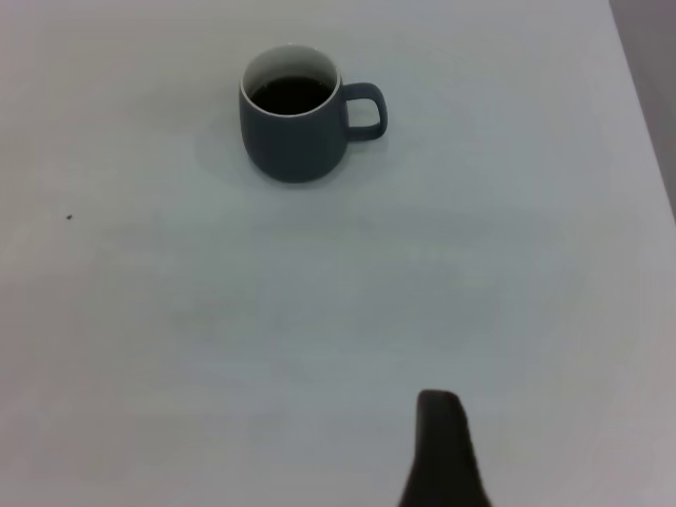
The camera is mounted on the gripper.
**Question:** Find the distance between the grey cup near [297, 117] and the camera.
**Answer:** 20.0 inches.

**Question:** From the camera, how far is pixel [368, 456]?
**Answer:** 18.2 inches.

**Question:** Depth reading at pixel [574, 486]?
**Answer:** 17.9 inches.

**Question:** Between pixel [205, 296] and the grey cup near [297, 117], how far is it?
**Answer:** 6.4 inches.

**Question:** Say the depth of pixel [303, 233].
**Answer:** 21.9 inches.

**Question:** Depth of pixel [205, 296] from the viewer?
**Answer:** 20.7 inches.

